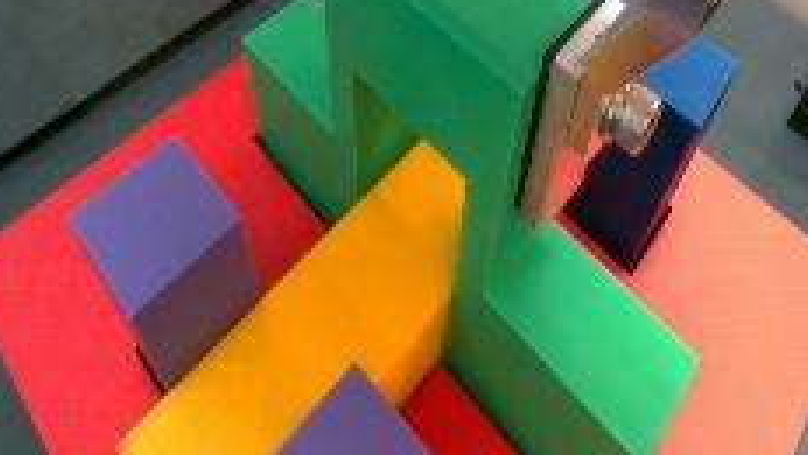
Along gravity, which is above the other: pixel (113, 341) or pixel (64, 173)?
pixel (113, 341)

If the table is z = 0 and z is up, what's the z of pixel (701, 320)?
about 2.1 inches

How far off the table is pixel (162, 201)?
about 4.2 inches

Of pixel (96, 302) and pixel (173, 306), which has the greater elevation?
pixel (173, 306)

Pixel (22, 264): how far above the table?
about 2.1 inches

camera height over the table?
about 8.5 inches

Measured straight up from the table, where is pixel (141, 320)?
about 4.1 inches

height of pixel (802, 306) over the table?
about 2.1 inches

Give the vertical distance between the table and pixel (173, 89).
about 0.0 inches

